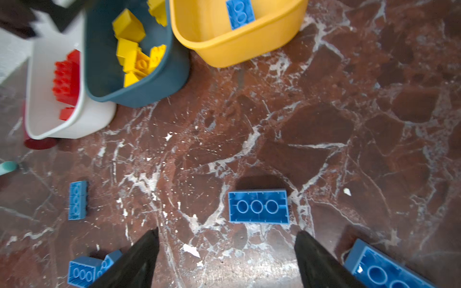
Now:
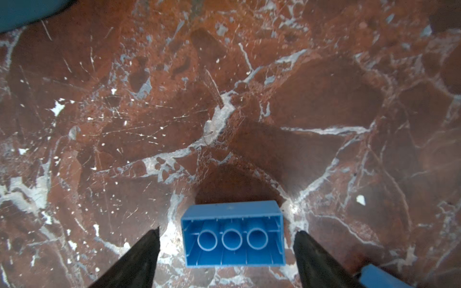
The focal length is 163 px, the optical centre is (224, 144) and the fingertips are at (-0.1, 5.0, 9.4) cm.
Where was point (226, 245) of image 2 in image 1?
[253, 210]
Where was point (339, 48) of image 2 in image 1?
[321, 99]
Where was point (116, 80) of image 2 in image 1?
[198, 122]
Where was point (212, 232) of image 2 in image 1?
[245, 201]
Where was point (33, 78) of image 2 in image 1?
[159, 123]
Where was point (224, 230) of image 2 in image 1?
[252, 200]
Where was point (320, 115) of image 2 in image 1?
[313, 136]
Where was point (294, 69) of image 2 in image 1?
[294, 111]
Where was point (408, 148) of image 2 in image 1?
[377, 156]
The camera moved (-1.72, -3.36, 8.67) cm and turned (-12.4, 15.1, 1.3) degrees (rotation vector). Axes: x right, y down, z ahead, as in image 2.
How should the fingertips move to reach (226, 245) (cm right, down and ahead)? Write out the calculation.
Match in image 1: (253, 210)
Lens distortion: small
Without the rotation = (253, 210) rotated by (12.4, -15.1, -1.3) degrees = (210, 171)
Parallax in y = 171 - 245 = -74 px
Pixels from centre = 171 - 144 = 27 px
Depth = (focal length × move down - pixels from centre × move ahead) / parallax = (163 × (-3.36) - 27 × 8.67) / (-74) = (-547.68 - 234.09) / (-74) = -781.77 / (-74) = 10.6 cm
Right of the camera ≈ 0.1 cm
Down from the camera ≈ 6.2 cm
From the fingertips = (right, down, depth) - fingertips = (0.1, 6.2, 10.6) - (-0.1, 5.0, 9.4) = (0.2, 1.2, 1.2) cm
Would closing now pinch that exact spot? maybe
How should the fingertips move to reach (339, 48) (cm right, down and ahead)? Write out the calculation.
Match in image 1: (321, 99)
Lens distortion: small
Without the rotation = (321, 99) rotated by (12.4, -15.1, -1.3) degrees = (274, 64)
Parallax in x = 274 - 339 = -65 px
Pixels from centre = 274 - 224 = 50 px
Depth = (focal length × move right - pixels from centre × move ahead) / parallax = (163 × (-1.72) - 50 × 8.67) / (-65) = (-280.36 - 433.5) / (-65) = -713.86 / (-65) = 11.0 cm
Right of the camera ≈ 7.8 cm
Down from the camera ≈ -6.1 cm
From the fingertips = (right, down, depth) - fingertips = (7.8, -6.1, 11.0) - (-0.1, 5.0, 9.4) = (7.9, -11.1, 1.6) cm
Would closing now pinch that exact spot? no
